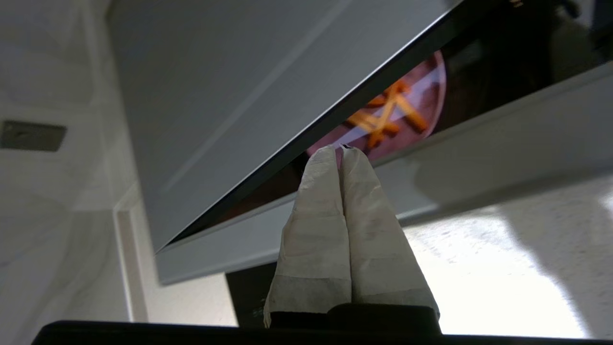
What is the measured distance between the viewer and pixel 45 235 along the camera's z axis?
35.87 inches

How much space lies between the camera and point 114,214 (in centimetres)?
105.9

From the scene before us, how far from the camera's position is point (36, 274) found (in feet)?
2.806

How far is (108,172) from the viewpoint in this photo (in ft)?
2.740

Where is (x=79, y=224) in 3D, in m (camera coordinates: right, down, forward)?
(-0.725, 0.165, 0.980)

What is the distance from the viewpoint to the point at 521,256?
1.071 feet

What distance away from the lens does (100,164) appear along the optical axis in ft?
2.577

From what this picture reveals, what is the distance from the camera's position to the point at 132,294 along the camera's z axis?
0.965 m

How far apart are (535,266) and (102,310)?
42.37 inches

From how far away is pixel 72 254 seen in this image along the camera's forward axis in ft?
3.053

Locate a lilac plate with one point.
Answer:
(426, 91)

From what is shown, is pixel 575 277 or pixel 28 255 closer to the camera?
pixel 575 277

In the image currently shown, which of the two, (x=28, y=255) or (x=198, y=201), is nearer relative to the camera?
(x=198, y=201)

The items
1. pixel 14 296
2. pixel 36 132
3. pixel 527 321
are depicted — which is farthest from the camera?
pixel 14 296

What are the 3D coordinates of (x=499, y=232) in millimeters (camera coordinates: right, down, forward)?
(215, 65, 340)

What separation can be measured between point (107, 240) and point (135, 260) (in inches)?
4.45

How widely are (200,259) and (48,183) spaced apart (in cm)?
81.6

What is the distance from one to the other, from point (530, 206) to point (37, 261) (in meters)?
1.160
